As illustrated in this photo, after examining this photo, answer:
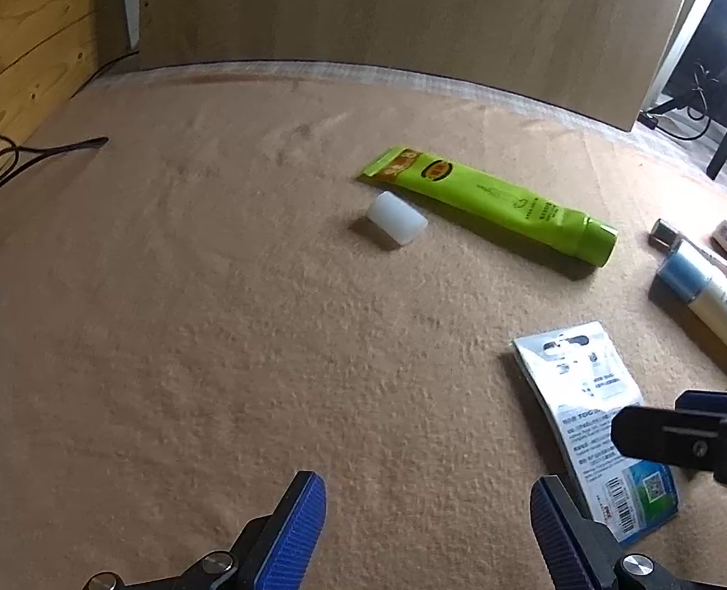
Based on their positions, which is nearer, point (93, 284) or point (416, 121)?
point (93, 284)

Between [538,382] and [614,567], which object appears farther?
[538,382]

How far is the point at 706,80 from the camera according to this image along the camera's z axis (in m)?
0.34

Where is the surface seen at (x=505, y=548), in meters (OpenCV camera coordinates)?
(0.053, 0.096, 0.133)

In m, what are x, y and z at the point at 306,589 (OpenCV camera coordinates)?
(-0.024, 0.103, 0.123)

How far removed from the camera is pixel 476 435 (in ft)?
0.53

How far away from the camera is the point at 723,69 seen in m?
0.32

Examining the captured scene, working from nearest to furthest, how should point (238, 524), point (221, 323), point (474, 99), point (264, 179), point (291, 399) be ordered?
point (238, 524), point (291, 399), point (221, 323), point (264, 179), point (474, 99)

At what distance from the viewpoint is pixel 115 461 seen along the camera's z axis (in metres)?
0.15

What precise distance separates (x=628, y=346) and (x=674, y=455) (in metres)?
0.10

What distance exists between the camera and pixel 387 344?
187 mm

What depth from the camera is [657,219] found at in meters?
0.27

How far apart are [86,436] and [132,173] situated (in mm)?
188

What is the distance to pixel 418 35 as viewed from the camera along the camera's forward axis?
0.35 metres

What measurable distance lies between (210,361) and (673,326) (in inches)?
10.13

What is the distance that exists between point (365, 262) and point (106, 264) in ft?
0.49

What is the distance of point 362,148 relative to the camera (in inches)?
10.99

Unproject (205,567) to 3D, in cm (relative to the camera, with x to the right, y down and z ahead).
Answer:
(-3.5, 5.3, 6.9)

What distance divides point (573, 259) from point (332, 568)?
8.25 inches

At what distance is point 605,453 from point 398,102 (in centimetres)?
30.0

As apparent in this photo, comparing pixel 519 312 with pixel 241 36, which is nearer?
pixel 519 312

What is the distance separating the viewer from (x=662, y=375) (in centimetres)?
18.3

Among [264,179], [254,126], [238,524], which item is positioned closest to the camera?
[238,524]
